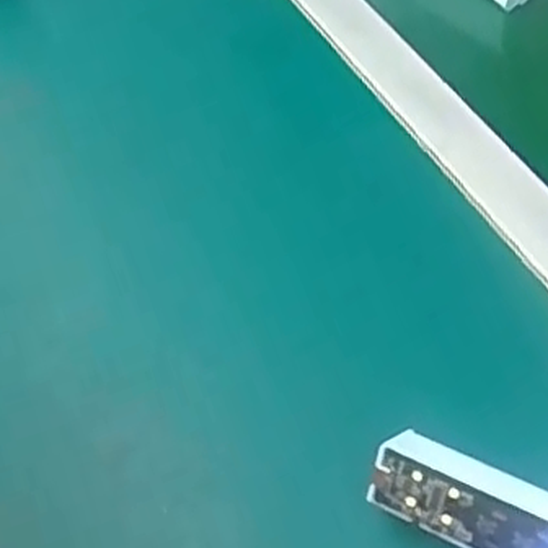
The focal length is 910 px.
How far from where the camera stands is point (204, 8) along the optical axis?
591 mm

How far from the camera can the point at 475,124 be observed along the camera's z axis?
0.512 meters

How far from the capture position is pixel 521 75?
859 mm

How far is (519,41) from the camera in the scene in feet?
2.698

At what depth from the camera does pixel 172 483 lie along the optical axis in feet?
1.318
